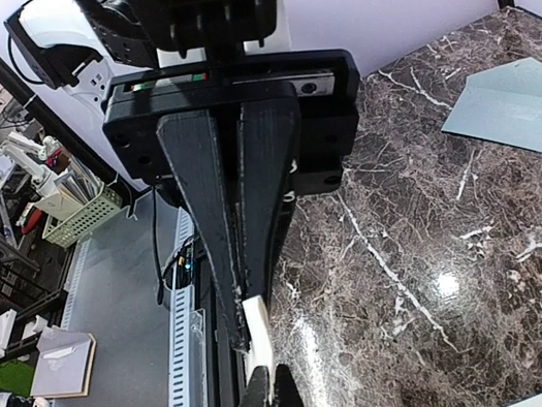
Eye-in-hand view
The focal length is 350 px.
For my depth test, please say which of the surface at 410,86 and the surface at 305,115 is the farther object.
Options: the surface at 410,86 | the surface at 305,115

the surface at 410,86

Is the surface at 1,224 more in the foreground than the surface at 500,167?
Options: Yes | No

No

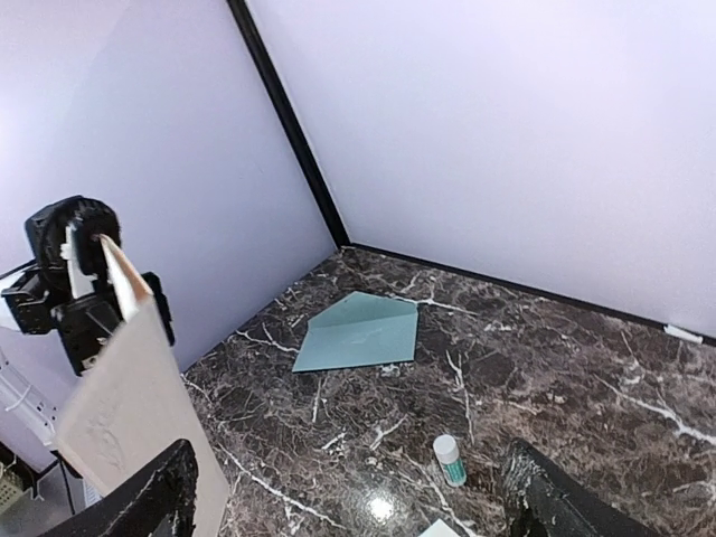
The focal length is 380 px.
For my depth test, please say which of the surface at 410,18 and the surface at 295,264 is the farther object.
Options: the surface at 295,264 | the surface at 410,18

the surface at 295,264

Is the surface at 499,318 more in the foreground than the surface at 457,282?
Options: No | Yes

Yes

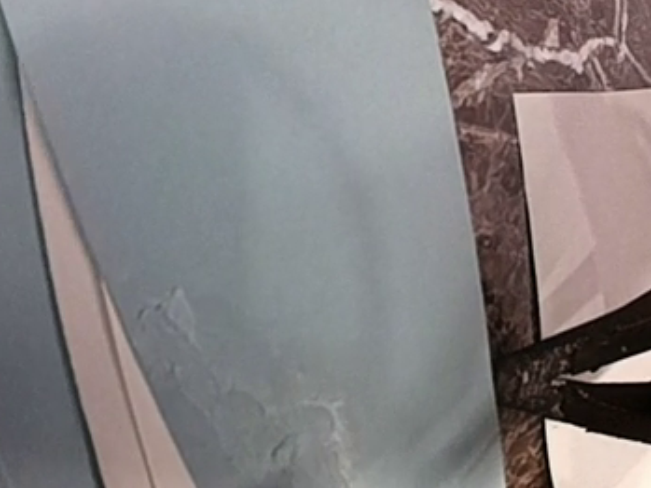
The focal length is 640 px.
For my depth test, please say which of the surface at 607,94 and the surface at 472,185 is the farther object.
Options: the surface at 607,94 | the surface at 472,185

the surface at 607,94

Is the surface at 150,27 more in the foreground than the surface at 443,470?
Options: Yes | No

Yes

